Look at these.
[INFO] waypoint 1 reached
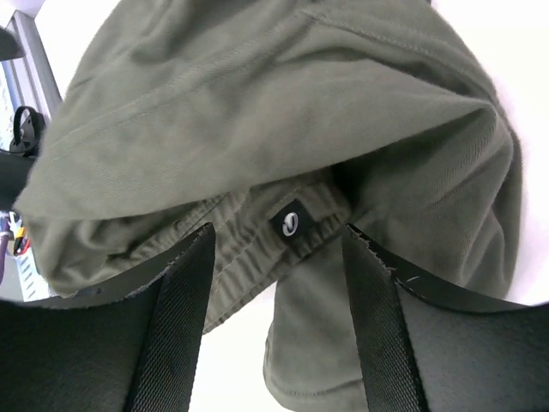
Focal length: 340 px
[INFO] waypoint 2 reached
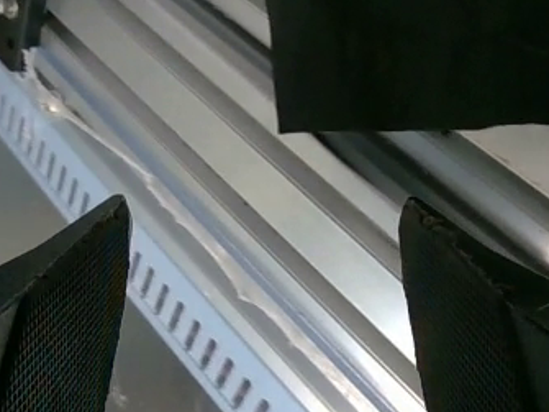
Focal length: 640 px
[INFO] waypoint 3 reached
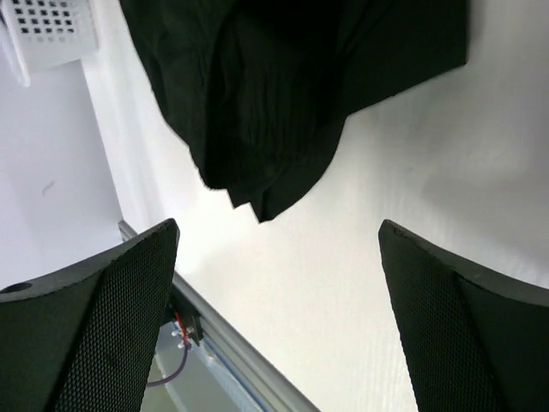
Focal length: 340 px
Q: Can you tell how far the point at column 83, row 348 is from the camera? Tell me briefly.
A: Around 81 millimeters.
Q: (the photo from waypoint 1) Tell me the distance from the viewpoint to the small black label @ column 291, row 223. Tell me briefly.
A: Around 152 millimeters.
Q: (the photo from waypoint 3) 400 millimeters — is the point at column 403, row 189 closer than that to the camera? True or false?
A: True.
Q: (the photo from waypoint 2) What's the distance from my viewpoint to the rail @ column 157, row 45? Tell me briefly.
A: Depth: 247 millimeters.
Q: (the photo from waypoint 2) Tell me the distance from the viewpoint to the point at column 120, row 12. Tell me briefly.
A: Approximately 259 millimeters.
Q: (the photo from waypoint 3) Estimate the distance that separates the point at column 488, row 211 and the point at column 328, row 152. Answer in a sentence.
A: It's about 91 millimeters.
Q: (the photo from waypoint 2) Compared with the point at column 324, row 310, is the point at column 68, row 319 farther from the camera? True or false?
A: False.
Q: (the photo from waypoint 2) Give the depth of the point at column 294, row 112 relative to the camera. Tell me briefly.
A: 196 millimeters or so.
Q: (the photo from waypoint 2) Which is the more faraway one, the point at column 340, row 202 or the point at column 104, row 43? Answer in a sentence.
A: The point at column 104, row 43 is deeper.
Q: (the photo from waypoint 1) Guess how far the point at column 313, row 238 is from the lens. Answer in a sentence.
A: It's 163 millimeters away.
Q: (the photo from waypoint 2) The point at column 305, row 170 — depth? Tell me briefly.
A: 204 millimeters.
